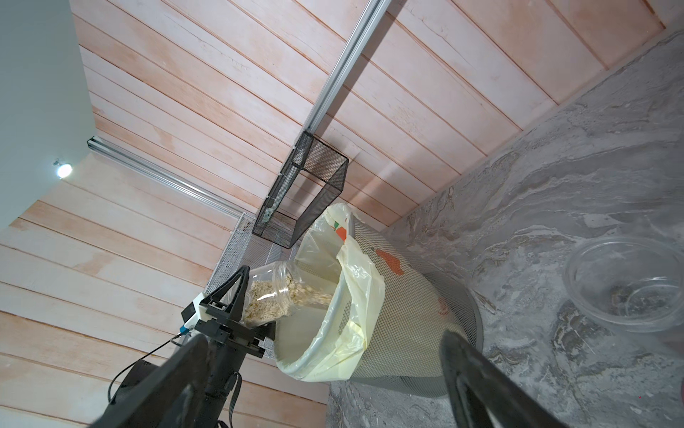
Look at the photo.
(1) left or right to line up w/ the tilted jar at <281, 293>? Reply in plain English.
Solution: Left, judging by the image.
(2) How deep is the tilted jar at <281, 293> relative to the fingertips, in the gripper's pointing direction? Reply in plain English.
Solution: The tilted jar at <281, 293>: 20.3 centimetres.
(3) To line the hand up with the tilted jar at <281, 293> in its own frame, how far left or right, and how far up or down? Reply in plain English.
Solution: Go 7.2 centimetres to the left and 17.2 centimetres down.
